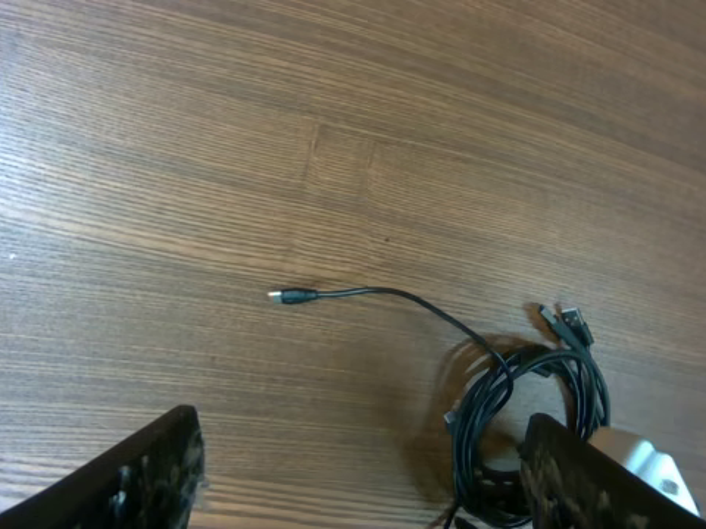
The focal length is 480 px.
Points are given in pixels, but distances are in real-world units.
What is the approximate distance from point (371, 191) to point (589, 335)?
193 millimetres

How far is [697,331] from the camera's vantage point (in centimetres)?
37.3

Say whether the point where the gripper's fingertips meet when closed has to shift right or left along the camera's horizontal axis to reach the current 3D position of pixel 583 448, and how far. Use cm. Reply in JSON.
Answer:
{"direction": "right", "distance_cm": 3.5}

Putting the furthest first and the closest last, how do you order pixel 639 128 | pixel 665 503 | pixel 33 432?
pixel 639 128 > pixel 33 432 > pixel 665 503

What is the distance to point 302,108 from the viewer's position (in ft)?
0.964

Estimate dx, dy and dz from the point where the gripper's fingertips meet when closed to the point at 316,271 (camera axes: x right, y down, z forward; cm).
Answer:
(-2.4, -3.0, 20.2)

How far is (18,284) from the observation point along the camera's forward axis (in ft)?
0.848

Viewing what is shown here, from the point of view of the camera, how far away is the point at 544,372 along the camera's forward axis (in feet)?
1.102

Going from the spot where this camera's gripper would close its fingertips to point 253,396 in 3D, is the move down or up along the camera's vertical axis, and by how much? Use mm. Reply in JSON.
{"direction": "down", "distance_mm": 45}

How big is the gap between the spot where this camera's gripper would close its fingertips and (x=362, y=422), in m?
0.222

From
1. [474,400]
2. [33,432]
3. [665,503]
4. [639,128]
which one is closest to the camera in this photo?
[665,503]

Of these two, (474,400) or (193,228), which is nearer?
(193,228)

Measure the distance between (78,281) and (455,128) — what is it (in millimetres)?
247

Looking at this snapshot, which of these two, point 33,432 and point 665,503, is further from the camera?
point 33,432

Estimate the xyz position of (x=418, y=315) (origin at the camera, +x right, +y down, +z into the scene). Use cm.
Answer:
(4.4, 3.3, 31.4)

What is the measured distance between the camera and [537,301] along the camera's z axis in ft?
1.105

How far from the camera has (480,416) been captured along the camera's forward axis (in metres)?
0.316

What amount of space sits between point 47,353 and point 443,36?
12.08 inches

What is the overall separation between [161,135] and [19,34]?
0.280ft

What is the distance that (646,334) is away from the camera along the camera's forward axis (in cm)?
36.1

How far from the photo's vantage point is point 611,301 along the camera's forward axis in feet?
1.155

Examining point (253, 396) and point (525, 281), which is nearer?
point (253, 396)

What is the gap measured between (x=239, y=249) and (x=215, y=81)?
9.9 centimetres

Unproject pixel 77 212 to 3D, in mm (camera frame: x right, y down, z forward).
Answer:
(-151, -29, 265)

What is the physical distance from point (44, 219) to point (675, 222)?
1.426 feet

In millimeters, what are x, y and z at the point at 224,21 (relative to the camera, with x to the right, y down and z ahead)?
(-75, -143, 282)

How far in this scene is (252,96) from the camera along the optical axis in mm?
287
